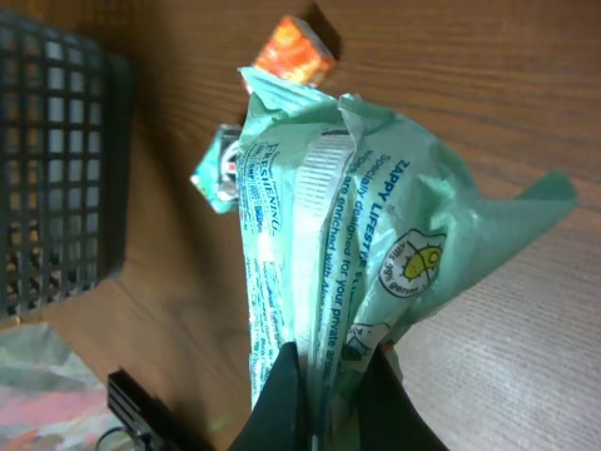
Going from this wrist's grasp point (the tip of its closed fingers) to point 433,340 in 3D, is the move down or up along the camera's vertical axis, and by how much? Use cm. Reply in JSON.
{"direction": "down", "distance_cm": 5.1}

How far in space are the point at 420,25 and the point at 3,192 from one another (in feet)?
1.500

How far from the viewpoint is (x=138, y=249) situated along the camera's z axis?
0.581 m

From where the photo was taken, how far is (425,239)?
7.8cm

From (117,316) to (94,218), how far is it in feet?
0.591

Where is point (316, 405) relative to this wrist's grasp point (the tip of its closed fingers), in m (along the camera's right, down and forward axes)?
(-0.001, 0.000, -0.016)

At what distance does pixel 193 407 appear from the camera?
532mm

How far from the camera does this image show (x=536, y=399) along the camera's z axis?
0.835 ft

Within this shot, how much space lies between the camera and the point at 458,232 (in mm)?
80

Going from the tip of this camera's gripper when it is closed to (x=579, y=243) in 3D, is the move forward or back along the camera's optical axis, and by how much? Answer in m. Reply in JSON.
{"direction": "forward", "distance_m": 0.135}

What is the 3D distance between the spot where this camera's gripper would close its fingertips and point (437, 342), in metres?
0.230

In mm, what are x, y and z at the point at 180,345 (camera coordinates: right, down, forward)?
(-154, 155, 534)

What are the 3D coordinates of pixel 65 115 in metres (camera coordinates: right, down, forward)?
(-0.274, -0.128, 0.485)

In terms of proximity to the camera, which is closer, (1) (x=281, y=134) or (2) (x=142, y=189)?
(1) (x=281, y=134)

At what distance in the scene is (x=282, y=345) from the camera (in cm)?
9.3

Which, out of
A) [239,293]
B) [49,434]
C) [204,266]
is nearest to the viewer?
[239,293]

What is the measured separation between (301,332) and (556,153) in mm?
224

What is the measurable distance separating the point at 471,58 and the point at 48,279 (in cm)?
53.9

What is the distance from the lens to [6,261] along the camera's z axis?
0.480 meters

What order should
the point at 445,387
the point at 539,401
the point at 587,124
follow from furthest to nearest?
the point at 445,387, the point at 539,401, the point at 587,124

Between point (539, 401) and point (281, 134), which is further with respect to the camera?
point (539, 401)

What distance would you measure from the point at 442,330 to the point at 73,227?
468 millimetres

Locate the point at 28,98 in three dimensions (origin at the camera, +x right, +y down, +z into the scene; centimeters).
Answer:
(-29.3, -13.7, 44.8)

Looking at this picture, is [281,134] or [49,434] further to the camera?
[49,434]

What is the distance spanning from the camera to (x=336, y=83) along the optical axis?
33.1 centimetres

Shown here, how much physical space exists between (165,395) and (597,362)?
1.723ft

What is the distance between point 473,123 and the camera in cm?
26.3
